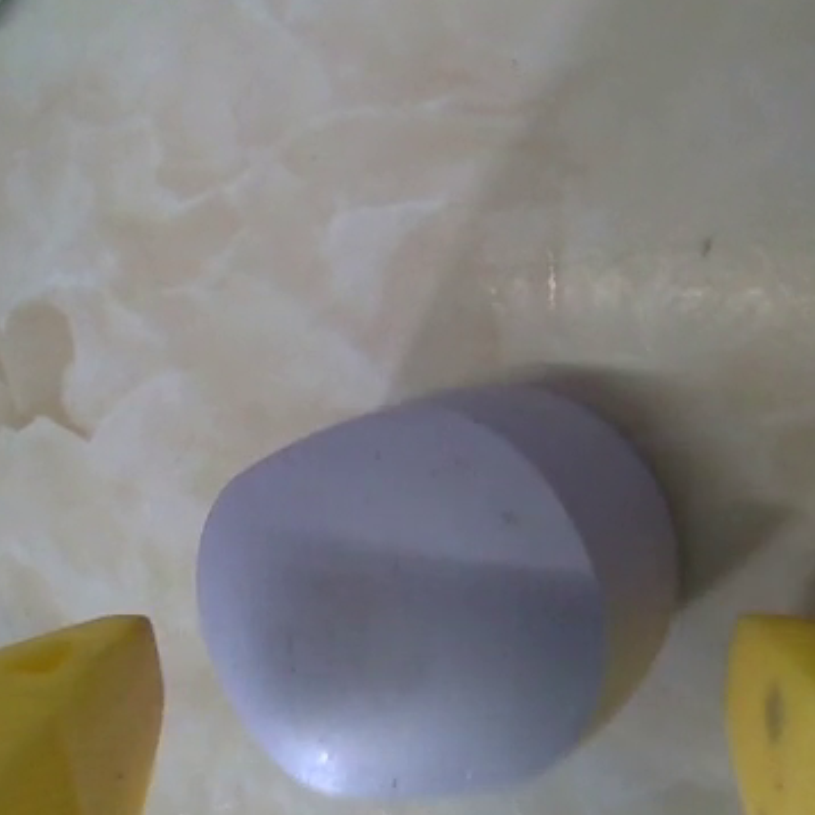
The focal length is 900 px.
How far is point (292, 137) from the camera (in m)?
0.13
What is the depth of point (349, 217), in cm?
12.5
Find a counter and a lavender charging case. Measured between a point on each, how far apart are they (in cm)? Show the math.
Counter: at (802, 110), depth: about 8.8 cm
Lavender charging case: at (417, 565), depth: about 8.3 cm
Offset in the image plane: about 5.8 cm
Depth offset = 8.8 - 8.3 = 0.5 cm
Total distance = sqrt(offset in the image plane^2 + depth offset^2) = sqrt(5.8^2 + 0.5^2) = 5.8 cm
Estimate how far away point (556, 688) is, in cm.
7.9
